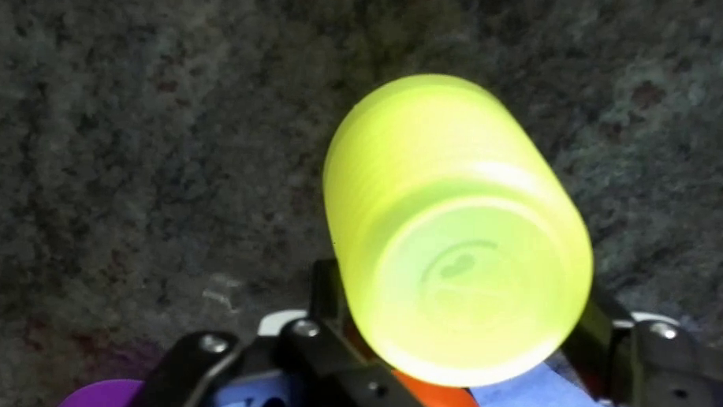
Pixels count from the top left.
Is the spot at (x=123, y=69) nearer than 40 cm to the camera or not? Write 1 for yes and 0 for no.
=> 1
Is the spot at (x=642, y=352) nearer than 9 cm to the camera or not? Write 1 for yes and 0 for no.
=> 0
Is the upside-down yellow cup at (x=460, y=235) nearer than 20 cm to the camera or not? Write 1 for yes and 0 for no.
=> 1
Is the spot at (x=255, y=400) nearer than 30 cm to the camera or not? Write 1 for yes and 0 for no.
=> 1
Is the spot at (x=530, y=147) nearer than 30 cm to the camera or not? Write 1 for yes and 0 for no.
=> 1
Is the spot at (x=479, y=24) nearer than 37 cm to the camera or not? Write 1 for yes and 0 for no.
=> 1
